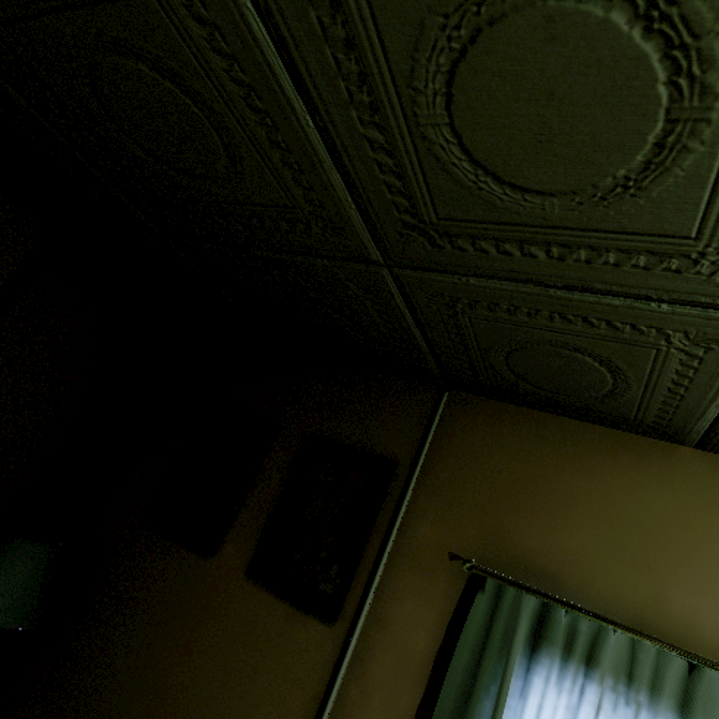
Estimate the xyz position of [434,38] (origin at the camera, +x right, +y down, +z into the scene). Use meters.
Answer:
(0.13, -0.52, 0.77)

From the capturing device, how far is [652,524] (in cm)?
161

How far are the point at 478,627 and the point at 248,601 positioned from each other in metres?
1.01

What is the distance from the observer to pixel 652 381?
1.38 m

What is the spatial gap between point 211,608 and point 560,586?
4.88 feet

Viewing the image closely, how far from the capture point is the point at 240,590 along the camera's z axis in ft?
6.88

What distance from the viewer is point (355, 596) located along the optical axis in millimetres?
1895

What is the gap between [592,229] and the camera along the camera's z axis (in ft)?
3.17

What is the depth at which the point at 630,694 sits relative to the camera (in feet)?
4.53

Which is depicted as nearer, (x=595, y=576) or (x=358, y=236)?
(x=358, y=236)

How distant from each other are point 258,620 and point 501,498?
1.15 m

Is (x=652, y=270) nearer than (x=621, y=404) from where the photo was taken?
Yes

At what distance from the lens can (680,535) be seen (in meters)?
1.56

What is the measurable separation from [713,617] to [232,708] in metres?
1.81

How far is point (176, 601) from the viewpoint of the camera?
219 cm

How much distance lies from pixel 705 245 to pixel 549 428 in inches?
45.7

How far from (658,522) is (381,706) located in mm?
1213

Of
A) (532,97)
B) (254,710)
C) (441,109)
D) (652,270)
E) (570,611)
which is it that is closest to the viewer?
(532,97)

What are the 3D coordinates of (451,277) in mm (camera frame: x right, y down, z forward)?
(274, -237, 1349)

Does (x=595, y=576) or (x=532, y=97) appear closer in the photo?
(x=532, y=97)

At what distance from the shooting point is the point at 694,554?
1520 mm

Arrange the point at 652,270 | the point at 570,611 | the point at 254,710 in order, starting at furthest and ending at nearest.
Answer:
the point at 254,710, the point at 570,611, the point at 652,270

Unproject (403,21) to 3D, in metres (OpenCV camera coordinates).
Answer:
(0.08, -0.54, 0.77)
